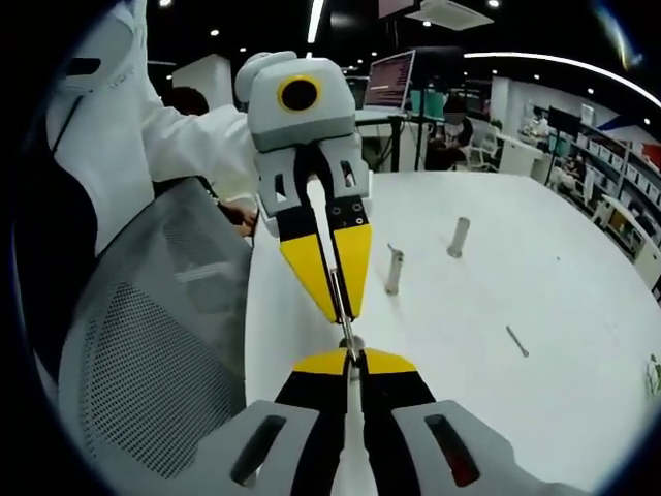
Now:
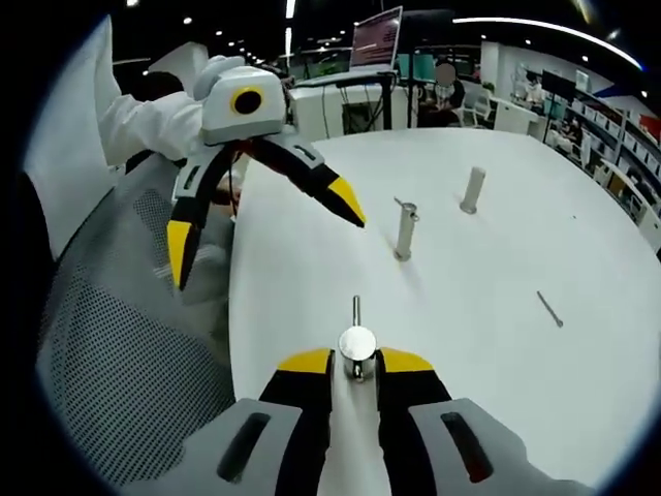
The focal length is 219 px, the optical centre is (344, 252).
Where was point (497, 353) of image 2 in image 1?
[463, 374]
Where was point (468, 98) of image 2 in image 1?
[476, 136]
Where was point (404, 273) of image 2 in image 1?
[392, 305]
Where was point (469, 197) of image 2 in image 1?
[455, 243]
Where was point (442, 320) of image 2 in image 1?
[418, 344]
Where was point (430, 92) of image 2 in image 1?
[440, 128]
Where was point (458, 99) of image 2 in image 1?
[466, 137]
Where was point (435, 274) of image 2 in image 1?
[416, 307]
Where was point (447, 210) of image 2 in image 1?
[435, 253]
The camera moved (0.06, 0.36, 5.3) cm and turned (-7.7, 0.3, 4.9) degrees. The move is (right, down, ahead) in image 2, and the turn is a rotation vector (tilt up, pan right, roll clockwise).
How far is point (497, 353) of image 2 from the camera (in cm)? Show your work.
In image 1: (463, 374)
Lens distortion: too large to triangulate
Depth by eye ≈ 13.9 cm
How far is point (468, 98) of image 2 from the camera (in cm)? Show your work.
In image 1: (476, 136)
Lens distortion: too large to triangulate
Depth by eye ≈ 171.6 cm
